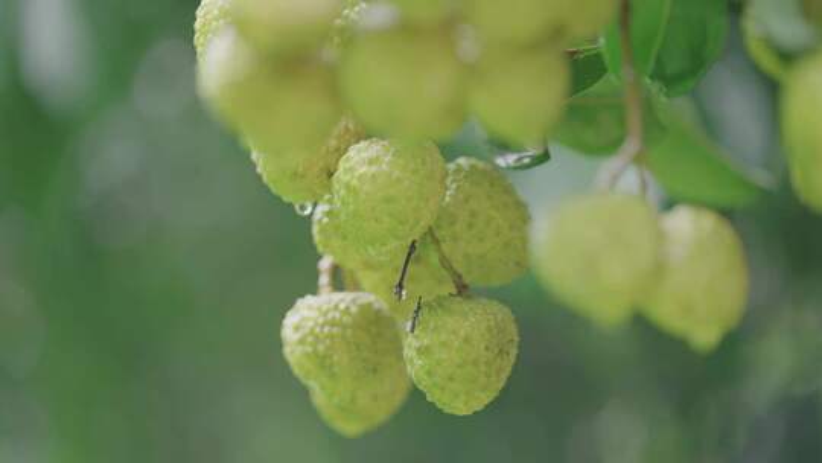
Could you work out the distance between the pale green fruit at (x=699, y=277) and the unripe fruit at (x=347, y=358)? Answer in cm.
14.7 cm

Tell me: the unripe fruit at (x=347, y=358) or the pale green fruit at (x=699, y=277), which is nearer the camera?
The pale green fruit

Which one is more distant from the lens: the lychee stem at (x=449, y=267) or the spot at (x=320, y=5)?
The lychee stem at (x=449, y=267)

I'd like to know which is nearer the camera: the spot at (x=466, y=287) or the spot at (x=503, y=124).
The spot at (x=503, y=124)

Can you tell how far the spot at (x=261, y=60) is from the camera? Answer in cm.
39.7 cm

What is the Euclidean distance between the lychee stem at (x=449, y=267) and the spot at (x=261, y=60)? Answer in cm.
12.1 cm

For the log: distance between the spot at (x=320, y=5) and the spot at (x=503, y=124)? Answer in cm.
4.1 cm

